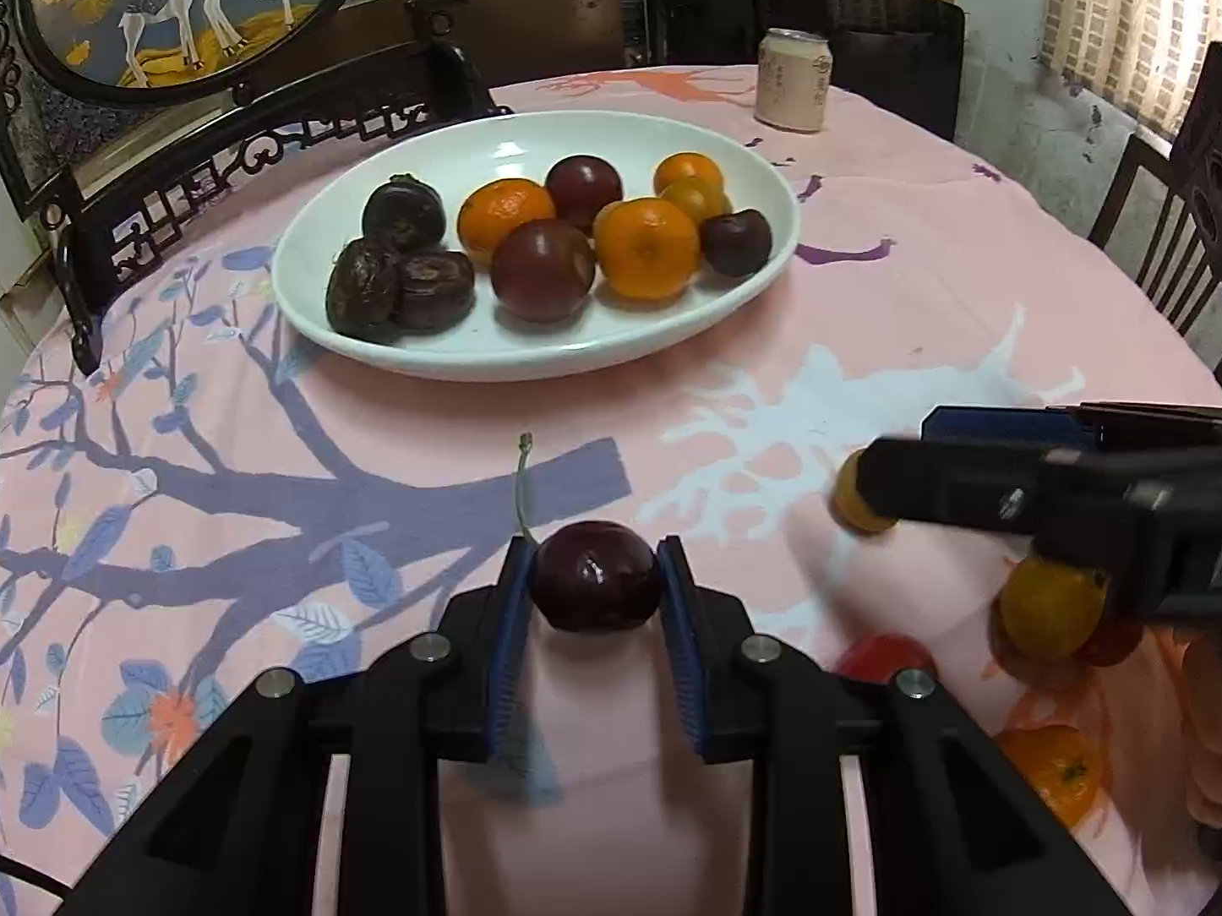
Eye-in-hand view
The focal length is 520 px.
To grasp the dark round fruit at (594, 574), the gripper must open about 2.7 cm.
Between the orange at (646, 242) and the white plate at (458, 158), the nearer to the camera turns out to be the orange.
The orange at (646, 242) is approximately 3.9 cm in width.
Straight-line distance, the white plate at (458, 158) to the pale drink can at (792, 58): 28.3 cm.
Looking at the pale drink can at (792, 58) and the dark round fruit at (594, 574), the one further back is the pale drink can.
